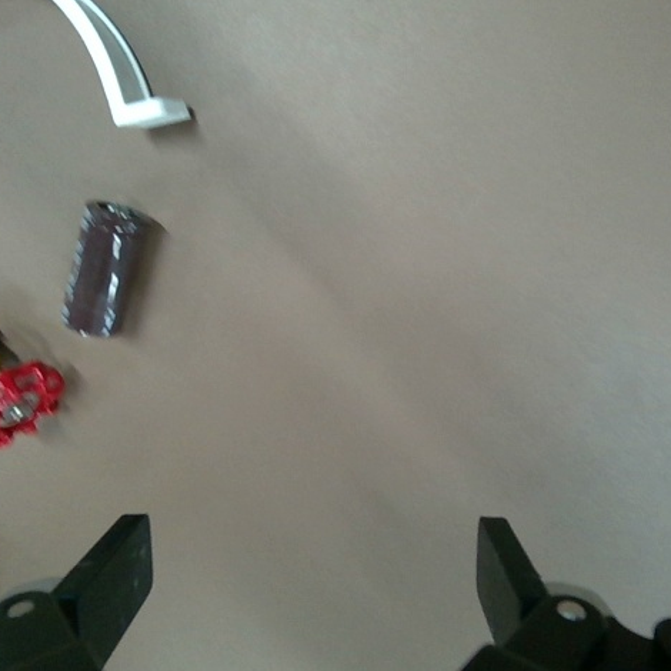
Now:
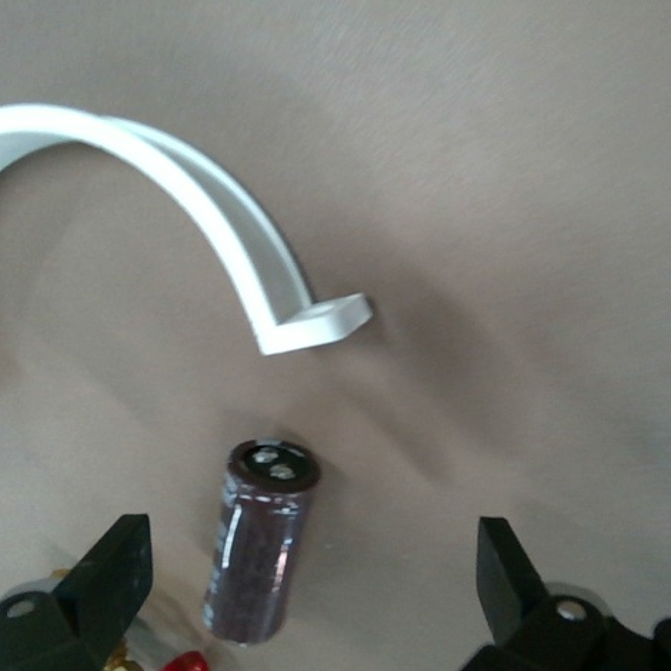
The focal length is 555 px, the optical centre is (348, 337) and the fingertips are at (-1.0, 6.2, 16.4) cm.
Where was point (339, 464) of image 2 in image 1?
[166, 224]
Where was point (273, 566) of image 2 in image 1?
[111, 272]
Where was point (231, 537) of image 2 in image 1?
[84, 250]
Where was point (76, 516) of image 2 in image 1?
out of view
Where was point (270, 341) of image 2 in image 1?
[120, 115]
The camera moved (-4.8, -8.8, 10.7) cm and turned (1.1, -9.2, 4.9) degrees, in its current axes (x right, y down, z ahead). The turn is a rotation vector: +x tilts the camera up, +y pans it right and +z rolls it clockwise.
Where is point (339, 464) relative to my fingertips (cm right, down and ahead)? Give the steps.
Same point in image 1: (166, 224)
Lens distortion: small
With the camera's turn undone = (166, 224) rotated by (-1.1, 9.2, -4.9) degrees = (253, 251)
Parallax in y = 251 - 464 = -213 px
Pixels from centre = 251 - 337 = -86 px
Depth = (focal length × move down - pixels from centre × move ahead) / parallax = (555 × (-8.8) - (-86) × 10.7) / (-213) = (-4884 - (-920.2)) / (-213) = -3963.8 / (-213) = 18.6 cm
Right of the camera = (x - centre x) × depth / focal length = (339 - 348) × 18.6 / 555 = -0.3 cm
Down from the camera = (y - centre y) × depth / focal length = (464 - 337) × 18.6 / 555 = 4.3 cm
Offset = (right, down, depth) - fingertips = (-0.3, 4.3, 18.6) - (-1.0, 6.2, 16.4) = (0.7, -1.9, 2.2) cm
Would the fingertips close on that exact spot? no
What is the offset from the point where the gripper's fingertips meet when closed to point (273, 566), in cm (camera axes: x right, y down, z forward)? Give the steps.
Same point in image 1: (111, 272)
Lens distortion: small
With the camera's turn undone = (111, 272) rotated by (-1.1, 9.2, -4.9) degrees = (207, 302)
Parallax in y = 302 - 566 = -264 px
Pixels from centre = 302 - 337 = -35 px
Depth = (focal length × move down - pixels from centre × move ahead) / parallax = (555 × (-8.8) - (-35) × 10.7) / (-264) = (-4884 - (-374.5)) / (-264) = -4509.5 / (-264) = 17.1 cm
Right of the camera = (x - centre x) × depth / focal length = (273 - 348) × 17.1 / 555 = -2.3 cm
Down from the camera = (y - centre y) × depth / focal length = (566 - 337) × 17.1 / 555 = 7.1 cm
Offset = (right, down, depth) - fingertips = (-2.3, 7.1, 17.1) - (-1.0, 6.2, 16.4) = (-1.3, 0.9, 0.7) cm
Would the fingertips close on that exact spot? maybe
